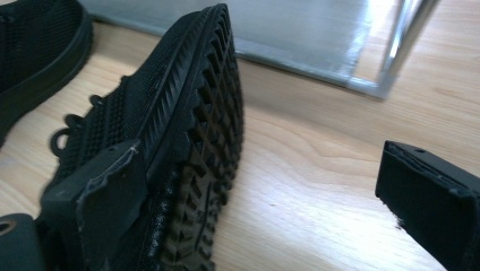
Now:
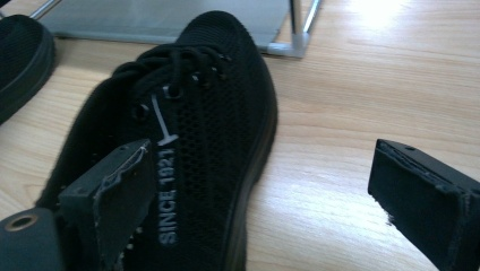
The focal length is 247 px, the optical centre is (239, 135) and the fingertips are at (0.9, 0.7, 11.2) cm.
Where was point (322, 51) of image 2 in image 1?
[405, 95]
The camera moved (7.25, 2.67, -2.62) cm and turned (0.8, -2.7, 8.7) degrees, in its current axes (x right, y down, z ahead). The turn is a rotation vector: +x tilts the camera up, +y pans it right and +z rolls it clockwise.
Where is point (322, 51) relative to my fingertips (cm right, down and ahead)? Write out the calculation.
Same point in image 1: (405, 95)
Lens distortion: small
Corrected for the turn = (405, 95) rotated by (-0.8, 2.7, -8.7) degrees = (414, 71)
Parallax in x = 414 - 322 = 92 px
Pixels from centre = 414 - 239 = 175 px
Depth = (focal length * move right - pixels from centre * move ahead) / parallax = (247 * 7.25 - 175 * (-2.62)) / 92 = (1790.75 - (-458.5)) / 92 = 2249.25 / 92 = 24.4 cm
Right of the camera = (x - centre x) * depth / focal length = (322 - 239) * 24.4 / 247 = 8.2 cm
Down from the camera = (y - centre y) * depth / focal length = (51 - 135) * 24.4 / 247 = -8.3 cm
Offset = (right, down, depth) - fingertips = (8.2, -8.3, 24.4) - (0.9, 0.7, 11.2) = (7.3, -9.0, 13.2) cm
Would the fingertips close on that exact spot? no
